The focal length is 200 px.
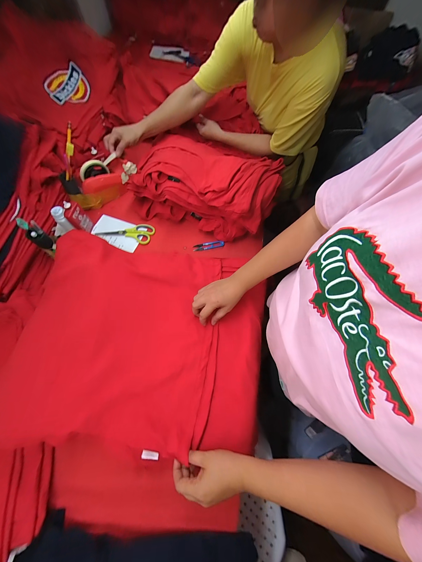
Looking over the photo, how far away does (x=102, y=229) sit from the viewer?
0.651 meters

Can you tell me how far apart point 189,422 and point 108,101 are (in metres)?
1.105

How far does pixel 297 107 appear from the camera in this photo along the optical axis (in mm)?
612

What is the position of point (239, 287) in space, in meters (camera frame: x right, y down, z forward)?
(0.071, 0.015, 0.486)

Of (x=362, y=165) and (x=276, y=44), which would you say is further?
(x=276, y=44)

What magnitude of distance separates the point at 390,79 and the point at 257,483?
1916 millimetres

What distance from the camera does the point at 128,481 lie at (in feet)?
1.445

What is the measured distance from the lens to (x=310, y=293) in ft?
0.908

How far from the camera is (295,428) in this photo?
3.040 feet

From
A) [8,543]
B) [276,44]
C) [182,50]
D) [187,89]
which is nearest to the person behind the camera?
[8,543]

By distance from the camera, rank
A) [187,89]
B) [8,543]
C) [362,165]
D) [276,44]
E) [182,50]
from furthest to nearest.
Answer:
[182,50]
[187,89]
[276,44]
[8,543]
[362,165]

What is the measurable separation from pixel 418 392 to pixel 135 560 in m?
0.618

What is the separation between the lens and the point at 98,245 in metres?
0.541

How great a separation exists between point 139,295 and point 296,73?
0.795 meters

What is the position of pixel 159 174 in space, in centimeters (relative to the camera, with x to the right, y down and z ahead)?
(-15.4, -31.9, 58.1)

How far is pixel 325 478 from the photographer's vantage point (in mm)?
300

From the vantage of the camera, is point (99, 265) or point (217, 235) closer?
point (99, 265)

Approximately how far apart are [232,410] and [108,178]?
0.778 m

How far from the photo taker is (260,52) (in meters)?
0.606

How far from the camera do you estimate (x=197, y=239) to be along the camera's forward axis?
2.152 feet

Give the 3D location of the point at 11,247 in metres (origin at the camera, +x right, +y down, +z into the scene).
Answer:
(-0.526, -0.089, 0.514)

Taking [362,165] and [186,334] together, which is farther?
[186,334]

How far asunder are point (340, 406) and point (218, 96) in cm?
99.6
